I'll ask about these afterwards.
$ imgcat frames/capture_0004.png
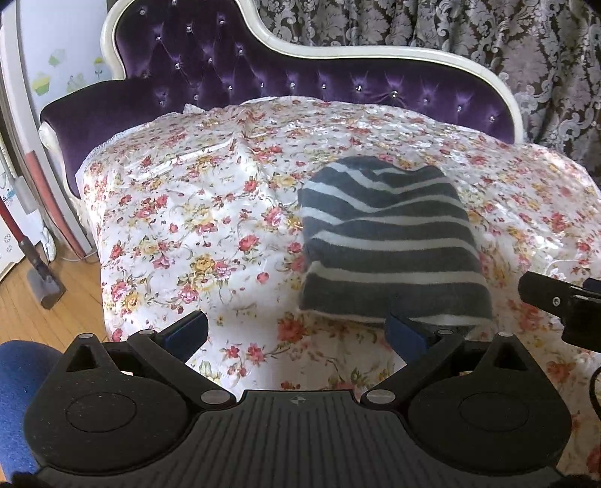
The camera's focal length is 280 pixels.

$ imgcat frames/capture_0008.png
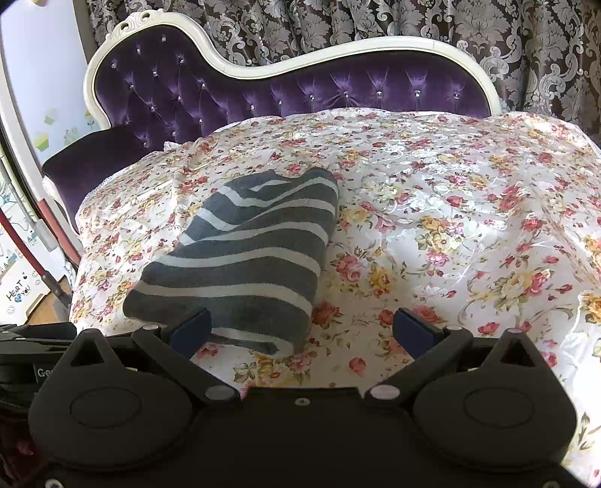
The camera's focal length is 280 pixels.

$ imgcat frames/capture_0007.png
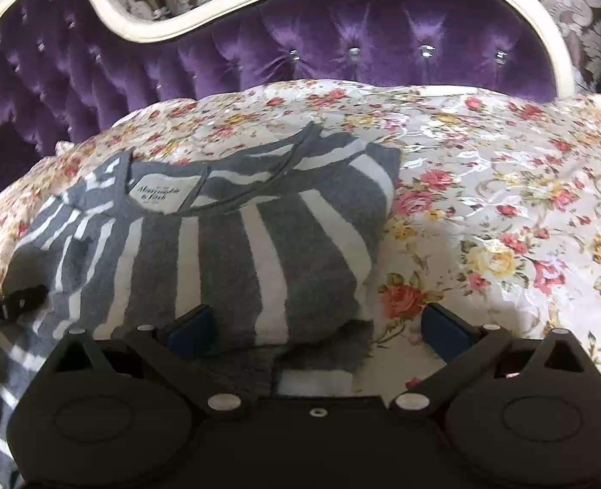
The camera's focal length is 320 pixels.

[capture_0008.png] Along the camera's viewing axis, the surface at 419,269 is 24.9cm out.
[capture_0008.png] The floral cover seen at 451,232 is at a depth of 26.7cm.
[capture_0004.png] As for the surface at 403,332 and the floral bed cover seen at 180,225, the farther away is the floral bed cover seen at 180,225.
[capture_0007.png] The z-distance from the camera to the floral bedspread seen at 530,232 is 15.3cm.
